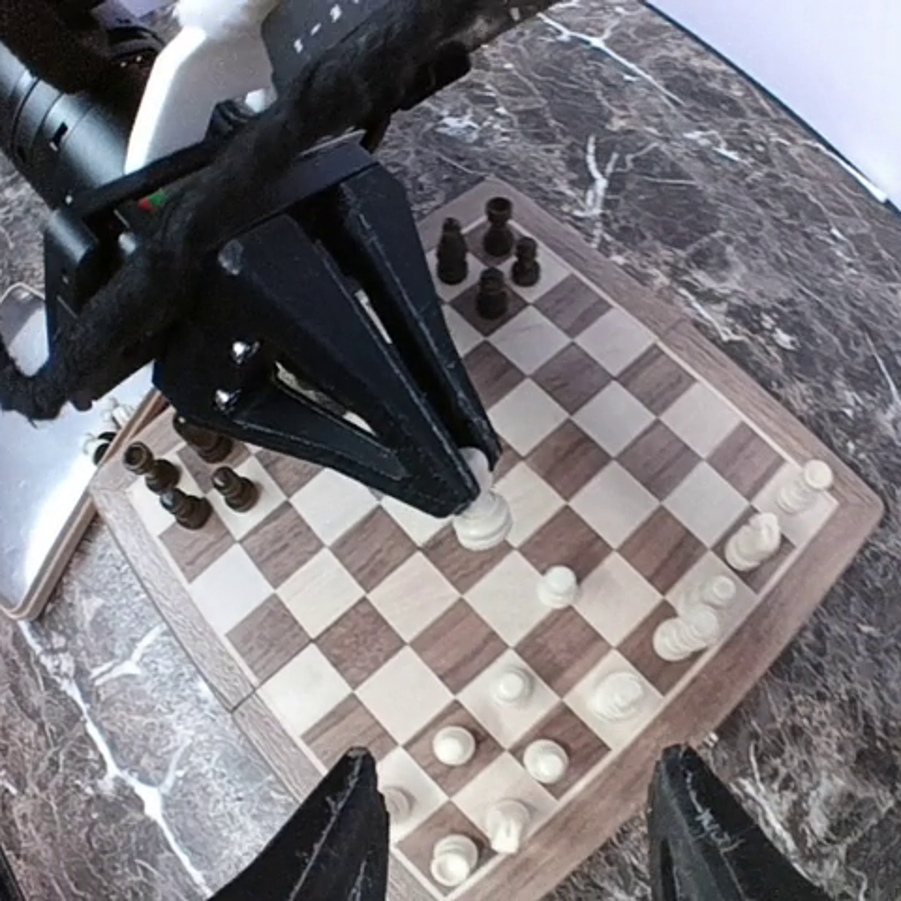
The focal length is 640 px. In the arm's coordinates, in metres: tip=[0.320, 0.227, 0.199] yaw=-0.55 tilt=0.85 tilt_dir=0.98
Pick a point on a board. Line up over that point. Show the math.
Board: pixel (331, 609)
Going straight down, the gripper lands at: (497, 737)
Gap right in the picture ≈ -0.071 m
Gap up in the picture ≈ 0.053 m
Picture right, in the arm's axes = (cos(yaw), sin(yaw)) = (cos(-0.55), sin(-0.55)) = (0.853, -0.523)
Picture up, in the arm's axes = (-sin(yaw), cos(yaw)) = (0.523, 0.853)
Move = gap right × picture right + gap up × picture up = -0.071 × (0.853, -0.523) + 0.053 × (0.523, 0.853) = (-0.033, 0.082) m
Target = tip + move = (0.320, 0.227) + (-0.033, 0.082) = (0.287, 0.309) m
Distance to move = √((-0.033)² + 0.082²) = 0.088 m
Lined up before moving (within 0.02 m)? 0.088 ≥ 0.02, so no
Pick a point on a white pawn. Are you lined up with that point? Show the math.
White pawn: pixel (751, 545)
Going straight down, the gripper lands at: (497, 737)
Gap right in the picture ≈ 0.100 m
Gap up in the picture ≈ 0.073 m
Picture right, in the arm's axes = (cos(yaw), sin(yaw)) = (cos(-0.55), sin(-0.55)) = (0.853, -0.523)
Picture up, in the arm's axes = (-sin(yaw), cos(yaw)) = (0.523, 0.853)
Move = gap right × picture right + gap up × picture up = 0.100 × (0.853, -0.523) + 0.073 × (0.523, 0.853) = (0.123, 0.010) m
Target = tip + move = (0.320, 0.227) + (0.123, 0.010) = (0.443, 0.237) m
Distance to move = √(0.123² + 0.010²) = 0.123 m
Lined up (within 0.02 m)? 0.123 ≥ 0.02, so no
